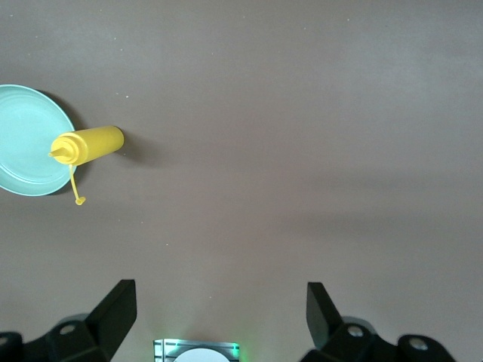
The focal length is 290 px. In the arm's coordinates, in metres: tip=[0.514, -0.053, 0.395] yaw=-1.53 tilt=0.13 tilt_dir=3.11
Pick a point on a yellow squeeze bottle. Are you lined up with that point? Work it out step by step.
Yellow squeeze bottle: pixel (78, 147)
Where the gripper would land: (237, 162)
Gap right in the image ≈ -0.214 m
Gap up in the image ≈ 0.049 m
Image right, in the arm's axes = (cos(yaw), sin(yaw)) = (cos(-1.53), sin(-1.53)) = (0.041, -0.999)
Image up, in the arm's axes = (-sin(yaw), cos(yaw)) = (0.999, 0.041)
Move = gap right · image right + gap up · image up = -0.214 · (0.041, -0.999) + 0.049 · (0.999, 0.041) = (0.040, 0.216) m
Goal = tip + move = (0.514, -0.053) + (0.040, 0.216) = (0.554, 0.163) m
Distance to move = √(0.040² + 0.216²) = 0.220 m
Lined up (within 0.02 m)? 0.220 ≥ 0.02, so no
